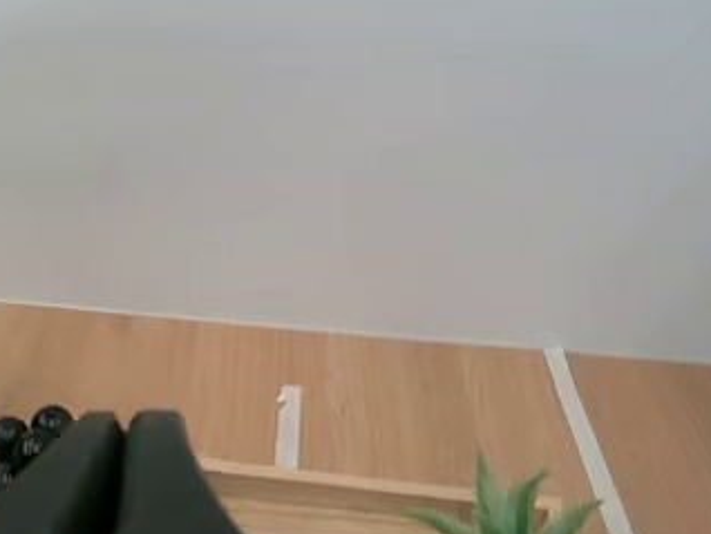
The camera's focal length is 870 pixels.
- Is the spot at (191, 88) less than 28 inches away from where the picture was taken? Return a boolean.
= True
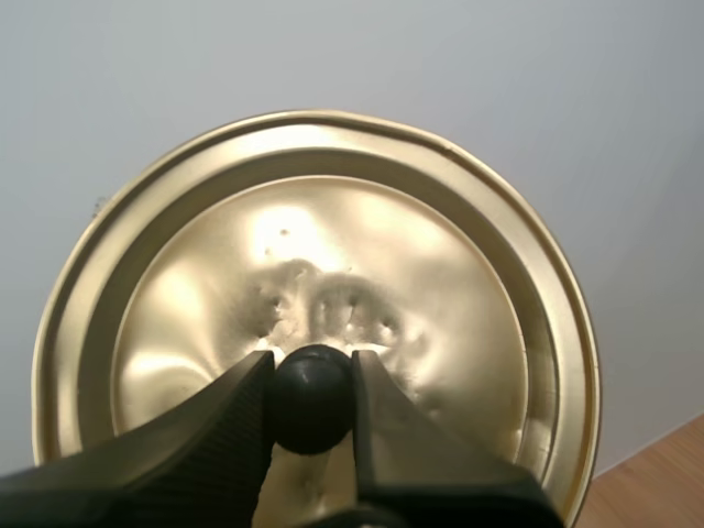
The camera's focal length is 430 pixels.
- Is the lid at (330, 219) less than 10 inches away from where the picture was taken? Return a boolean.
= True
